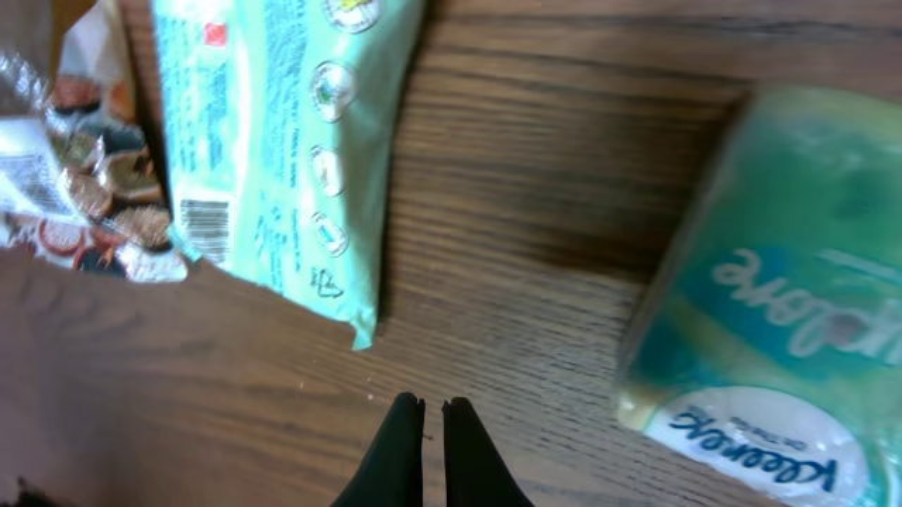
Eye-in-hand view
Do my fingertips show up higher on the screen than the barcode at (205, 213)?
No.
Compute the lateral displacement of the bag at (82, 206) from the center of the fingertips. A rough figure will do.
That's 5 inches to the left.
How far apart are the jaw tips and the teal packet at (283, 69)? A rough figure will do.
It's 3 inches.
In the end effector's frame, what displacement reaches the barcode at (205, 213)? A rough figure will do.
Roughly 3 inches to the left, 1 inch up and 2 inches forward.
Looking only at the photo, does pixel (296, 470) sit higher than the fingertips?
No.
